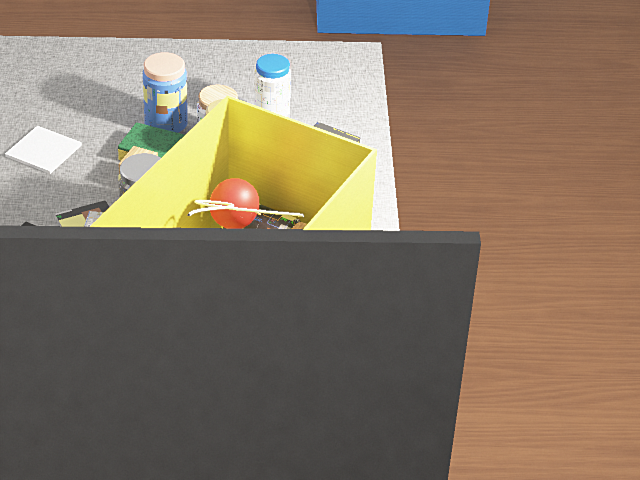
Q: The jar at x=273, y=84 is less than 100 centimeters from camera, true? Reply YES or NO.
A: NO.
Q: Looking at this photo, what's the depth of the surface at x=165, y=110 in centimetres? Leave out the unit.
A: 259
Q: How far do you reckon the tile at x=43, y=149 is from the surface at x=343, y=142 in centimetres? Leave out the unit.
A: 58
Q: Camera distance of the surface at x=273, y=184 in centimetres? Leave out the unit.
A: 240
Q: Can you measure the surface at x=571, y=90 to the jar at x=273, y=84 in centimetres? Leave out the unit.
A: 169
